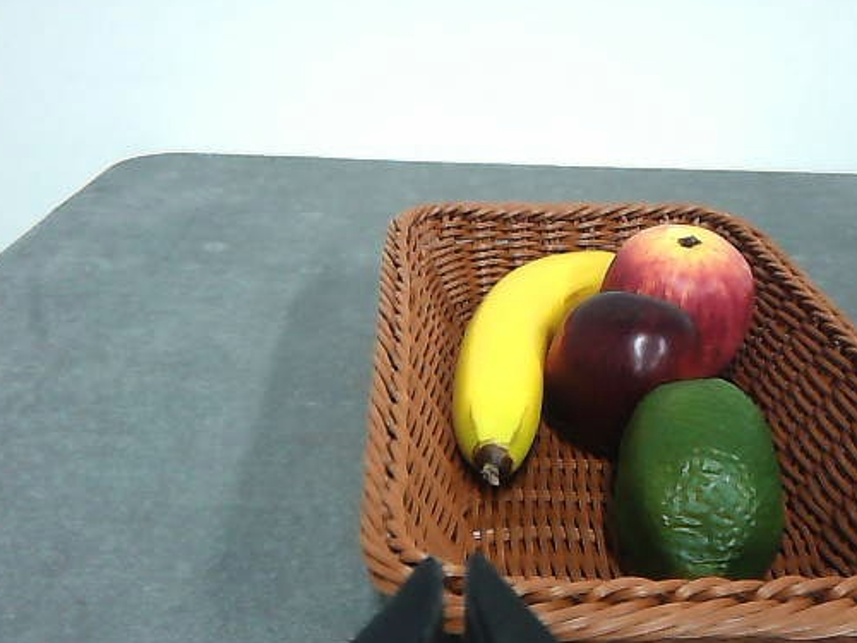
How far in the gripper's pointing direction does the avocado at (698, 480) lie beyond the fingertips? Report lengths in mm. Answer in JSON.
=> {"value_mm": 114}
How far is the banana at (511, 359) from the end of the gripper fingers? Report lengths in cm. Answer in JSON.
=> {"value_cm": 20.6}
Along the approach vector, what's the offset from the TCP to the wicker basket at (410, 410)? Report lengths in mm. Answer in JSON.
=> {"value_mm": 147}
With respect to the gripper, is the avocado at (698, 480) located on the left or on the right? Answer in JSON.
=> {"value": "right"}
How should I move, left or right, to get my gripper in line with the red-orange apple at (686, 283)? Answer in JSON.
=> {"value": "right"}
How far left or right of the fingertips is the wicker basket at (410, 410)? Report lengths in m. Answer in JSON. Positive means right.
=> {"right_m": -0.017}
